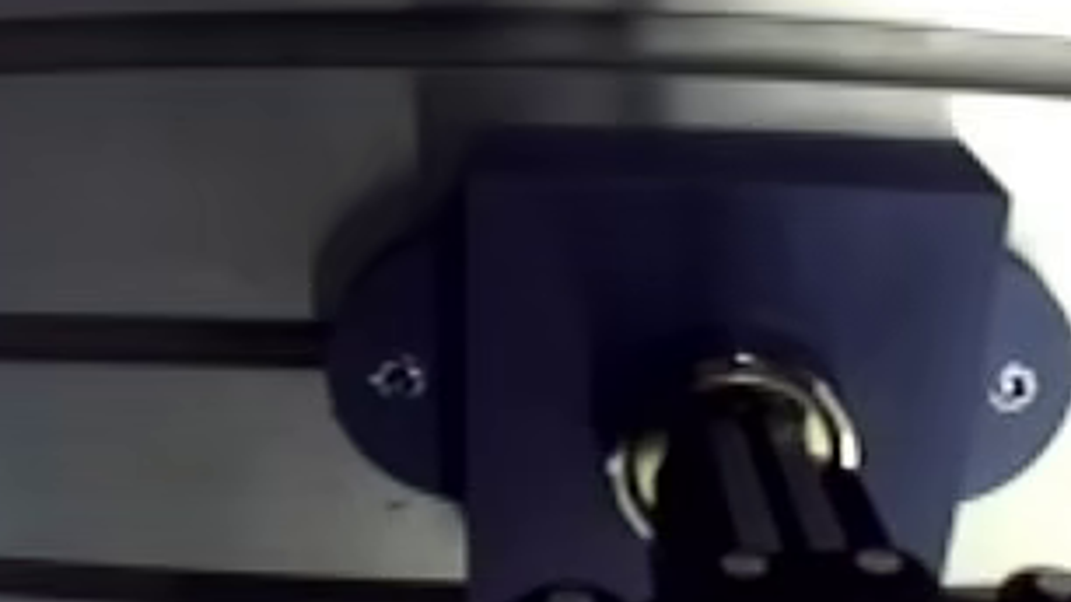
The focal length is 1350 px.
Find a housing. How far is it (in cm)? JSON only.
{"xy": [575, 267], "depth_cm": 18.0}
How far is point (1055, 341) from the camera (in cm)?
20.0
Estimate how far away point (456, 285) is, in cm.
19.0
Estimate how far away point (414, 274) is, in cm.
19.9
